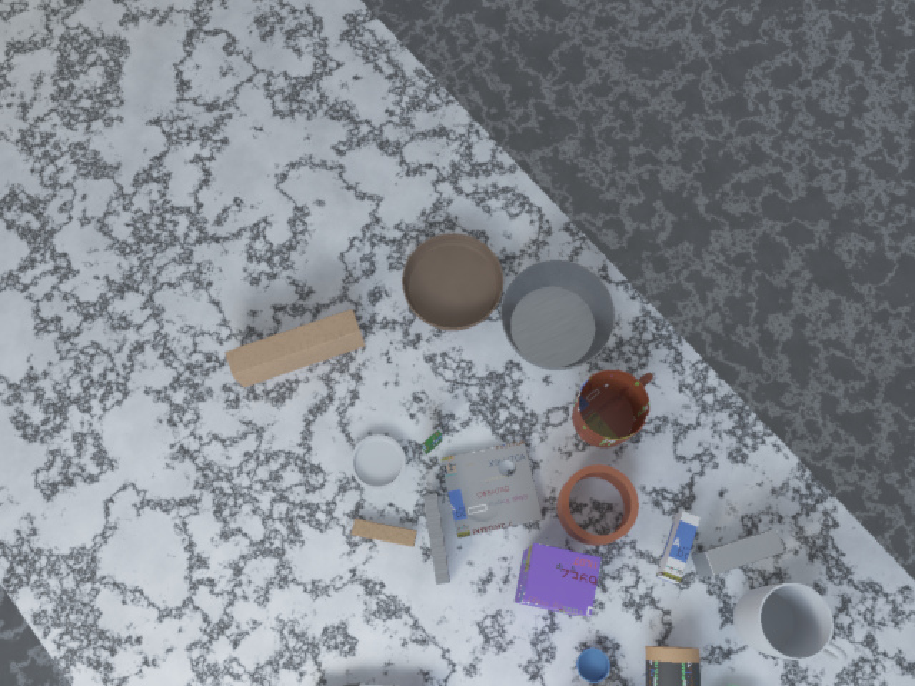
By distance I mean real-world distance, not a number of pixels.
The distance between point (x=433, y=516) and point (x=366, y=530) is 9.1 cm.
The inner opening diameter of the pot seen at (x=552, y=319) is 14.3 cm.
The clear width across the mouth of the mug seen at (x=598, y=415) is 8.5 cm.
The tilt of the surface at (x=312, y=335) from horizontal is 0°.
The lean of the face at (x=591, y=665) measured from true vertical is 90°.
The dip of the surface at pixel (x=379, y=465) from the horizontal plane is 0°.
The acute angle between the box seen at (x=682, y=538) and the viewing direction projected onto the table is 20°.
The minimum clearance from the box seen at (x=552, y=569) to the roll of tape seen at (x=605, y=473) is 2.4 cm.
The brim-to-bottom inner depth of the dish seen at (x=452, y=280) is 2.4 cm.
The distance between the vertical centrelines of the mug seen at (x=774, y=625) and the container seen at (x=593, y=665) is 21.9 cm.
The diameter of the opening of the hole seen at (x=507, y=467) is 2.3 cm.
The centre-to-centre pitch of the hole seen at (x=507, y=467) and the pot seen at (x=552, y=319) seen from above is 20.0 cm.
